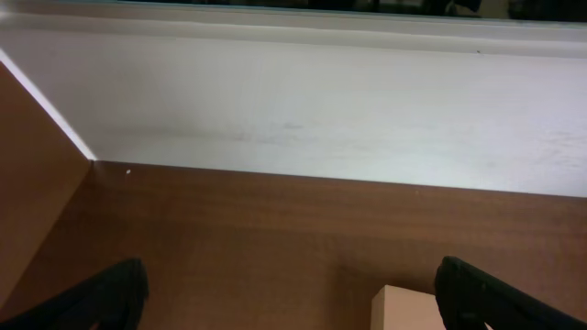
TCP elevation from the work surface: 52.0 cm.
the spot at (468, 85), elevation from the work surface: 30.3 cm.
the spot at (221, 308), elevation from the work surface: 0.0 cm.
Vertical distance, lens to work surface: 61.6 cm.
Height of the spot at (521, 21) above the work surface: 39.6 cm.
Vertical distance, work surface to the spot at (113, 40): 35.0 cm.
